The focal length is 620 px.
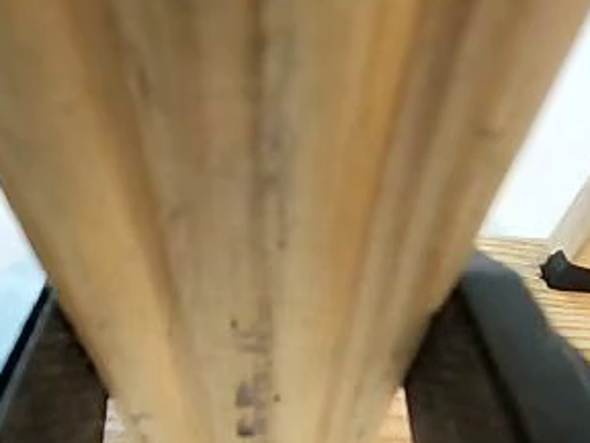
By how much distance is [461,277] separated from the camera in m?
0.07

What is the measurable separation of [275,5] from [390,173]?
0.02 metres

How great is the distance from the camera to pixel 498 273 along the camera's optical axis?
0.07 meters

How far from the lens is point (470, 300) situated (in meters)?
0.07

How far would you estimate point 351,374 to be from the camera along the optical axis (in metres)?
0.08

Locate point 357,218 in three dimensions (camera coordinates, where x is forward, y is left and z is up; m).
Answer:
(0.061, -0.006, 0.000)

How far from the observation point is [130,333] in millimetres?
71

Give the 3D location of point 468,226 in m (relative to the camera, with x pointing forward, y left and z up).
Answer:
(0.066, -0.018, -0.001)

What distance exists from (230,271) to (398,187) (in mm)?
19

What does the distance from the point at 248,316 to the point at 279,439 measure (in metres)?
0.03

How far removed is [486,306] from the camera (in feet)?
0.22

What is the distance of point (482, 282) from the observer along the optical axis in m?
0.07

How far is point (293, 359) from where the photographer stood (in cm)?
7.5

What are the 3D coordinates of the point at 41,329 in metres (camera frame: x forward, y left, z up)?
(0.065, 0.027, -0.011)

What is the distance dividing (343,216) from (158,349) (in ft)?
0.09

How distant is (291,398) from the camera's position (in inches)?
3.20
